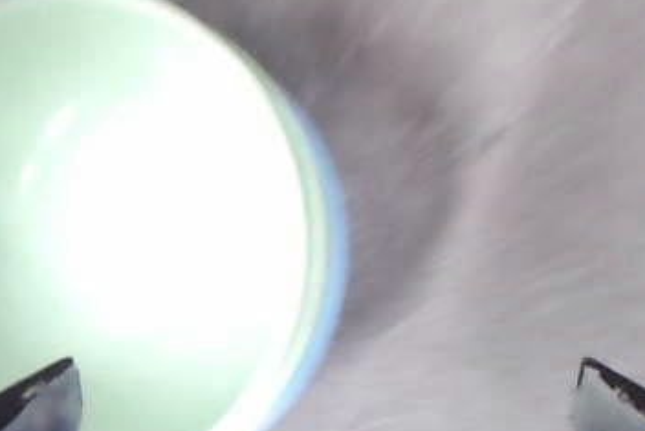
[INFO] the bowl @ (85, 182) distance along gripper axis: 6.2 inches.
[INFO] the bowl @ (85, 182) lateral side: Left.
